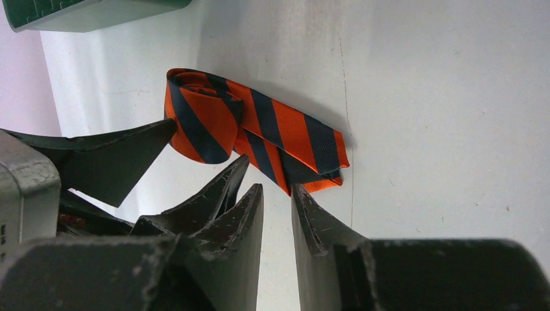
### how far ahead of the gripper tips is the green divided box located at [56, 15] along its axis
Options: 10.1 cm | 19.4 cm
19.4 cm

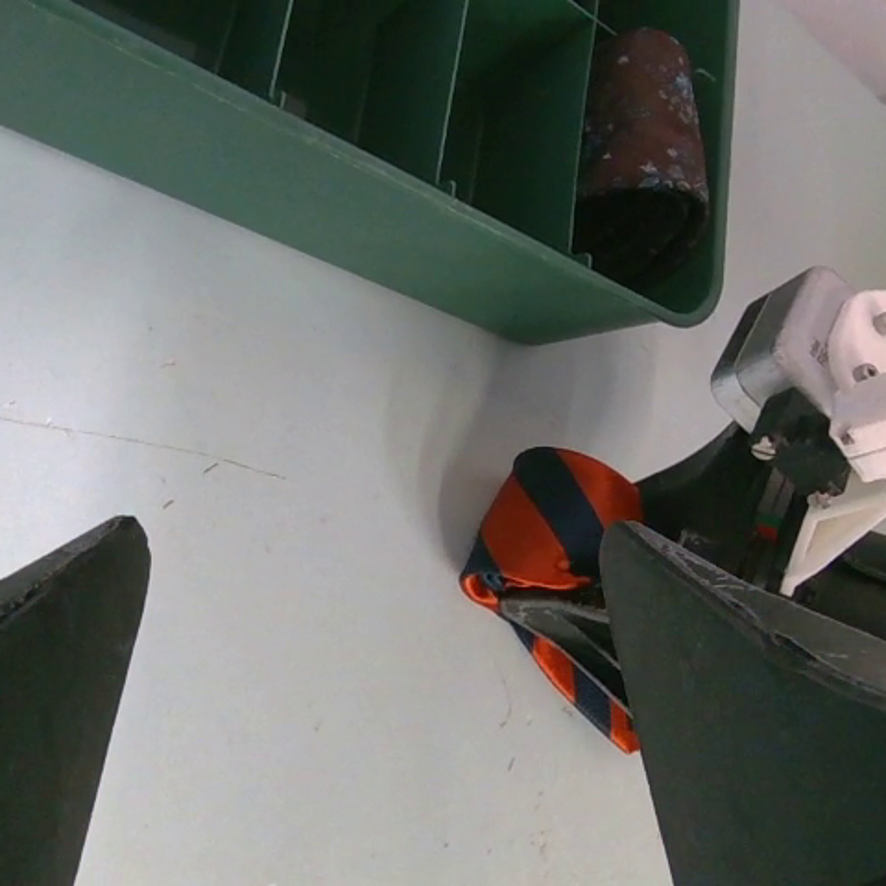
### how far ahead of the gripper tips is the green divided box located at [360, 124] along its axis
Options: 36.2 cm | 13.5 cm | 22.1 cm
22.1 cm

